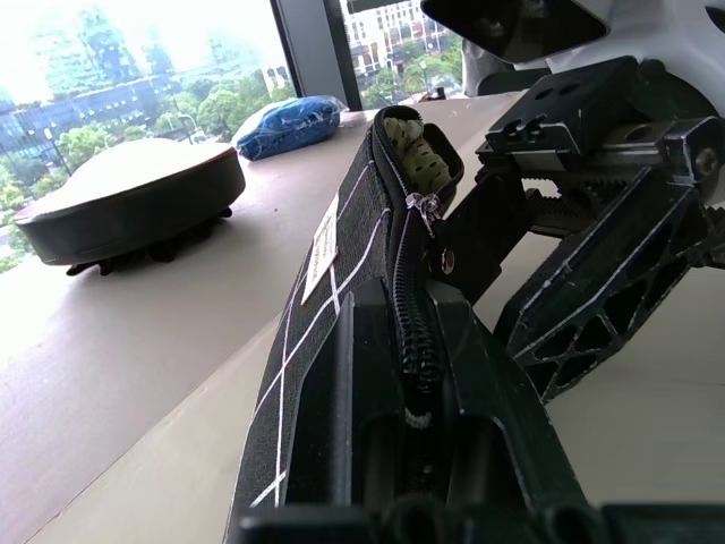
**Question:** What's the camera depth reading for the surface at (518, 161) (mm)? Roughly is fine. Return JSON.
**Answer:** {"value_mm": 138}

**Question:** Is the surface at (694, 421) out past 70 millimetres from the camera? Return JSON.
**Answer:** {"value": true}

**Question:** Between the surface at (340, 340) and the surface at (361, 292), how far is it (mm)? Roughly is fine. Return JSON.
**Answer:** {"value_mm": 14}

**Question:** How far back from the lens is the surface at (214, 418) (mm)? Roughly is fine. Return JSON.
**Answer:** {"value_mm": 209}

